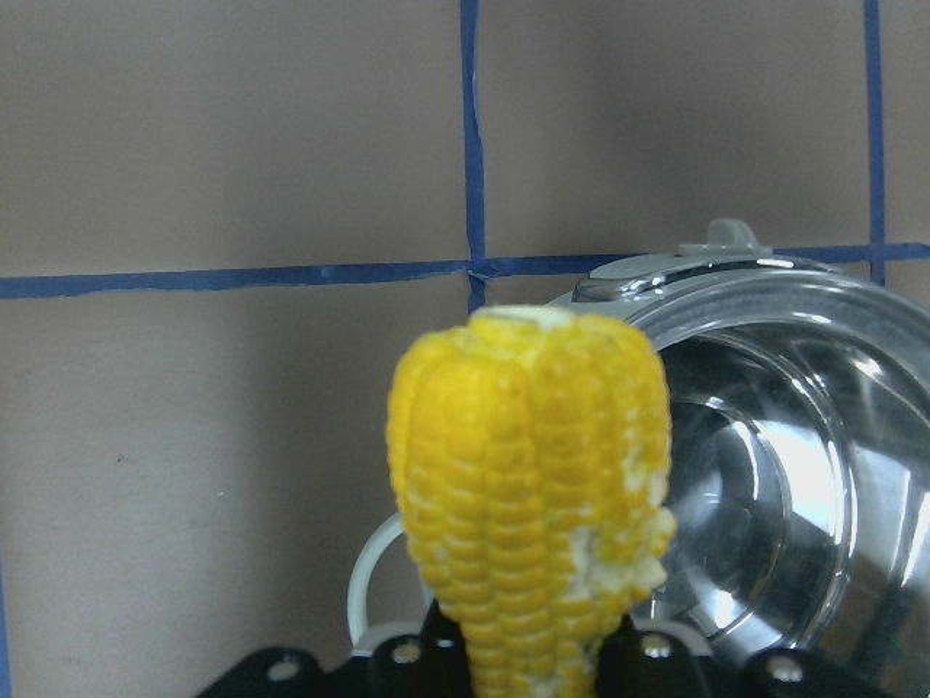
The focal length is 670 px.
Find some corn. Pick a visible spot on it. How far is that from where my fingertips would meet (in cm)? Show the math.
Where the fingertips would meet: pixel (521, 593), depth ≈ 16.0 cm
Corn: pixel (528, 413), depth ≈ 10.8 cm
Ahead = object depth - fingertip depth = 10.8 - 16.0 = -5.2 cm
Right of the fingertips ≈ -0.3 cm
Down from the fingertips ≈ -4.7 cm
Total distance = √(ahead² + right² + down²) = √((-5.2)² + (-0.3)² + (-4.7)²) = 7.0 cm
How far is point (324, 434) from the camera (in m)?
0.348
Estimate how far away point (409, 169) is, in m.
0.347
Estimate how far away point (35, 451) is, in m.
0.325
